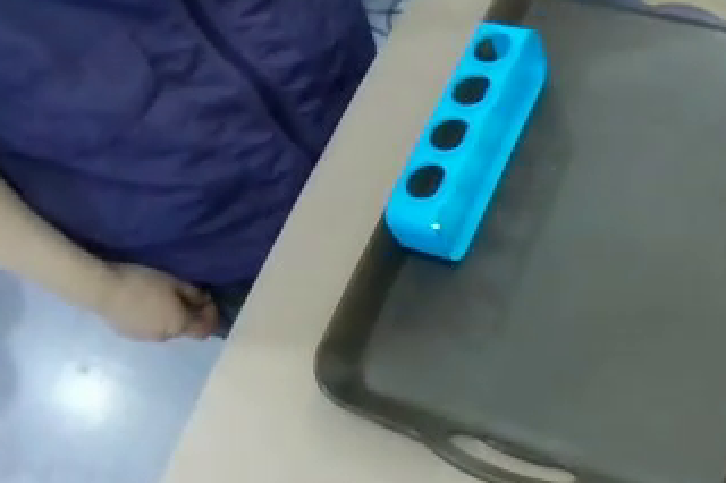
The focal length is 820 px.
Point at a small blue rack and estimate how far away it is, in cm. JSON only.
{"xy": [443, 193], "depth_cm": 51.7}
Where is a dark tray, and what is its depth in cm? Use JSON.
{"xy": [604, 352], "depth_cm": 51.5}
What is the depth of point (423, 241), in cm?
53.4
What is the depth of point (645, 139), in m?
0.565
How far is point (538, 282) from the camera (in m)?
0.542
